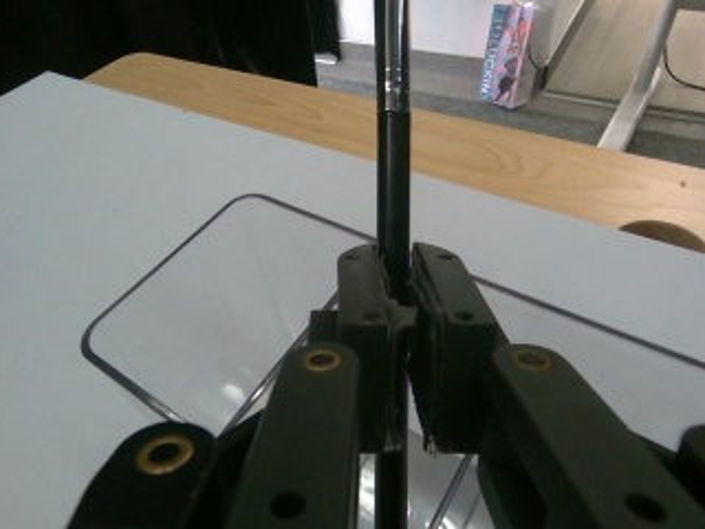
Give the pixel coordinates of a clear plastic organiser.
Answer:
[214,307]

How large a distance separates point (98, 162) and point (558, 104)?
1543 mm

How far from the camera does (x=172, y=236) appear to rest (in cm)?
28.3

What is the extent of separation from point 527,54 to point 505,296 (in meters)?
1.46

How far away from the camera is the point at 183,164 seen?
1.087ft

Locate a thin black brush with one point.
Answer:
(391, 166)

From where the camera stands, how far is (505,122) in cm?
150.9

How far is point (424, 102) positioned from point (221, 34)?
68.9 cm

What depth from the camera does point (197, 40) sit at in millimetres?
1340

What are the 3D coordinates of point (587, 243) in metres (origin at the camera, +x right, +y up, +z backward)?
(0.120, 0.011, -0.244)

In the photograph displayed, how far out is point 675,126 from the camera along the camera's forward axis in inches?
55.30

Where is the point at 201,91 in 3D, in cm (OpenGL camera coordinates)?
(-14.1, 16.2, -44.6)

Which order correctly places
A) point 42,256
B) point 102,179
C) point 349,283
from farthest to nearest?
point 102,179 → point 42,256 → point 349,283

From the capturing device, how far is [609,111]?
1.49 metres

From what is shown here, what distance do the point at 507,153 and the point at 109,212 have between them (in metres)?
0.27

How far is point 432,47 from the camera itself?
66.57 inches

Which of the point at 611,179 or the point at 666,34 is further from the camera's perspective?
the point at 666,34

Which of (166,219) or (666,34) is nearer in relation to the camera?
(166,219)

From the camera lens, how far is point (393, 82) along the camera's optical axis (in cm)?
9.1
